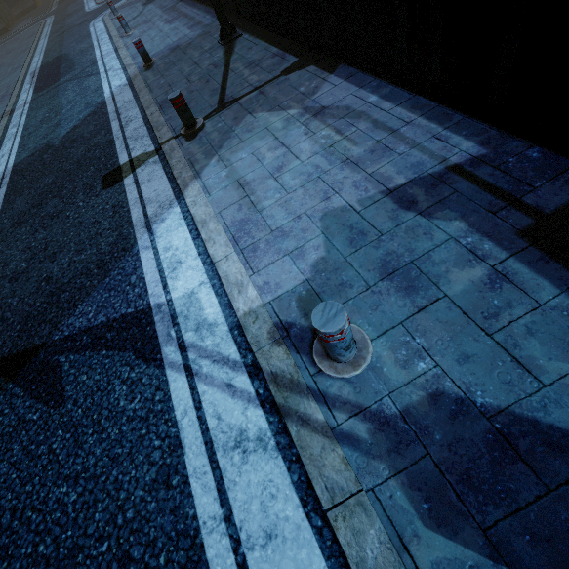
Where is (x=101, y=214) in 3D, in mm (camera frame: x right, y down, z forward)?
(-2916, -1116, 4925)

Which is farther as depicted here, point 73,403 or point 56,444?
point 73,403

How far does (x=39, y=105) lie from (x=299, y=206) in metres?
11.7

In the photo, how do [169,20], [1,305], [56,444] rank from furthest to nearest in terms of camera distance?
[169,20], [1,305], [56,444]

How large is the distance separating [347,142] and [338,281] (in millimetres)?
2116

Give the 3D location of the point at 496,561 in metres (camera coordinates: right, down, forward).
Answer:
(1.10, 1.44, 1.62)

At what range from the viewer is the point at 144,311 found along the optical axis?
341cm

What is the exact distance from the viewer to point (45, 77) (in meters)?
12.5

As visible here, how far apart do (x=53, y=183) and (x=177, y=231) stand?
4.13 meters

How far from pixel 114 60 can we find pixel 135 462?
12645 millimetres

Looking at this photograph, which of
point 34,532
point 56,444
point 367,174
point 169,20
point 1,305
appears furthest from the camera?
point 169,20

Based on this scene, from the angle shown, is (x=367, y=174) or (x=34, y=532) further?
(x=367, y=174)

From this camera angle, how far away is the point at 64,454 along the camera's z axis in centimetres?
271

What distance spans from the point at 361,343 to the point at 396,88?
376 centimetres

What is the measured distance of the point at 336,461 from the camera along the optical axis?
2.06 metres

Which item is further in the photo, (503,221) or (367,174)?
(367,174)

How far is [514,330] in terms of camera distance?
2220 mm

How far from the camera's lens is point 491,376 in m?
2.10

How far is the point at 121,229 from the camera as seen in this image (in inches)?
177

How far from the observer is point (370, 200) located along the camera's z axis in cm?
333

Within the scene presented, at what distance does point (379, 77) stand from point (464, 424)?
15.3ft

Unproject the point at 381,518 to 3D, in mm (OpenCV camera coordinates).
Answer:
(575, 1401, 1847)

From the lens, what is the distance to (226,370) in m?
2.72
